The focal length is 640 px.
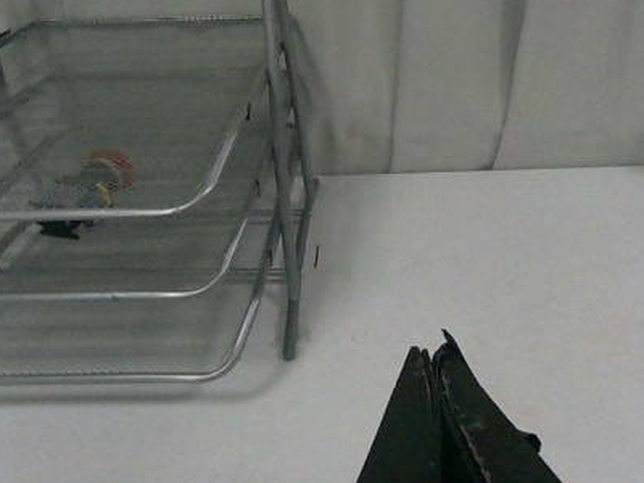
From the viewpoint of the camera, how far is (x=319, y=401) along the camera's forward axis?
44.2 centimetres

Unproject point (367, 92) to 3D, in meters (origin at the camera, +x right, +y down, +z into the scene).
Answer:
(0.047, -0.153, 0.652)

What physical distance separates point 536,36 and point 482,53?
5.4 centimetres

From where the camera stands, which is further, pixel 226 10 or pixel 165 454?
pixel 226 10

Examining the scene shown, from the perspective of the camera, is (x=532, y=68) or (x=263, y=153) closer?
(x=263, y=153)

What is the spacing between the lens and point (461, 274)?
54.9cm

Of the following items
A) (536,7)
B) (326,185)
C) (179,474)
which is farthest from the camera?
(326,185)

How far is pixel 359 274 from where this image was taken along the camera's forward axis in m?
0.557

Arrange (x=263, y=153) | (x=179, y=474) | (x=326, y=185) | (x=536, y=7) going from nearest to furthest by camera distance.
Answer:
(x=179, y=474)
(x=263, y=153)
(x=536, y=7)
(x=326, y=185)

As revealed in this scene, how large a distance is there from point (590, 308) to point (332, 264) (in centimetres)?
21.7

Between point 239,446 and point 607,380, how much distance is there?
25.5 cm

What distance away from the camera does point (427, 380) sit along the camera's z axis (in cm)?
9.0

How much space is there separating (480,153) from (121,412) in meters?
0.443

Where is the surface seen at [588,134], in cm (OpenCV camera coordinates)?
(28.5, -11.5, 66.9)

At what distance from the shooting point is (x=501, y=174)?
2.247ft

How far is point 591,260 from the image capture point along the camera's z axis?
21.82 inches

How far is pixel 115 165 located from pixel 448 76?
343 millimetres

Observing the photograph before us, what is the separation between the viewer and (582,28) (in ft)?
1.984

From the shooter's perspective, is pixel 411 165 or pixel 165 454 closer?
pixel 165 454

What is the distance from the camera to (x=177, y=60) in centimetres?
64.8

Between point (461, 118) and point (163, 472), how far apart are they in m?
0.445

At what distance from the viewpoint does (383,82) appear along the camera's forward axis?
0.645 meters

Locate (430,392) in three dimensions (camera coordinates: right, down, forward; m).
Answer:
(0.015, 0.020, 0.087)
